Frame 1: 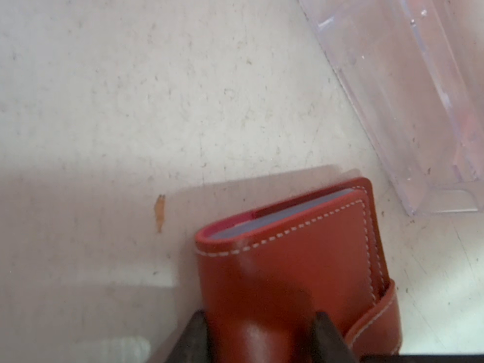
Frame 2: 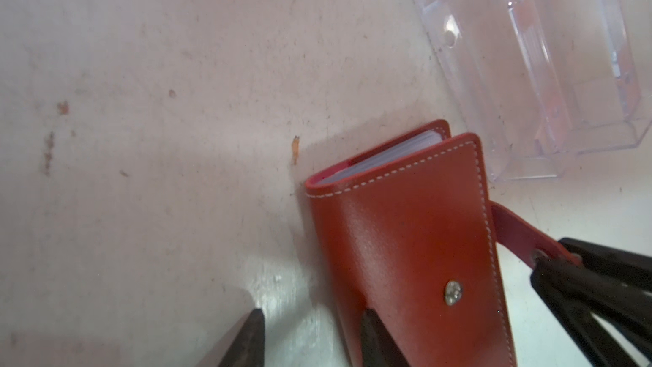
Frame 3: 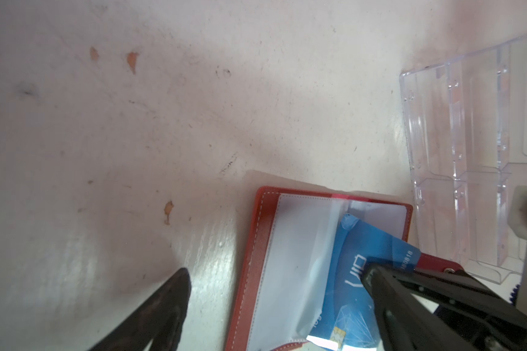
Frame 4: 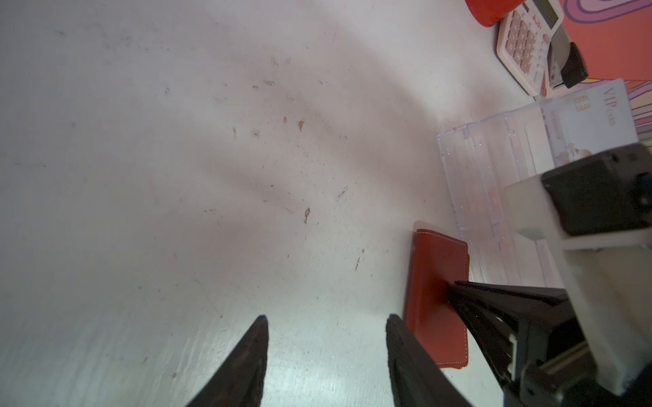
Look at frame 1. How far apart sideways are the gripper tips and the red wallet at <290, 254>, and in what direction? right by 0.9 cm
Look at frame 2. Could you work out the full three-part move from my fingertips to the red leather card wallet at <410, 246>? right by 3.5 cm, up by 1.9 cm and forward by 1.6 cm
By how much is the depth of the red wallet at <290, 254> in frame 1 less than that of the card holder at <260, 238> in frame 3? 2.1 cm
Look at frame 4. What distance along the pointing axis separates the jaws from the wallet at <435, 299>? 8.0 cm
